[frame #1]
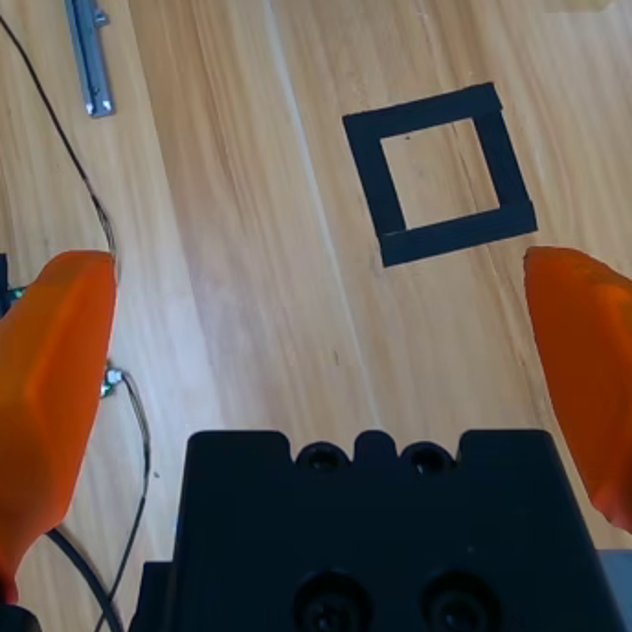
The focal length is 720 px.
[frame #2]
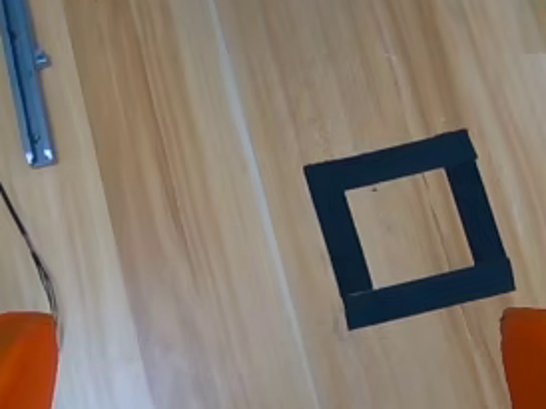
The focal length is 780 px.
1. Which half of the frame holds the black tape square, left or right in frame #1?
right
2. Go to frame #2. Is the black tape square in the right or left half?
right
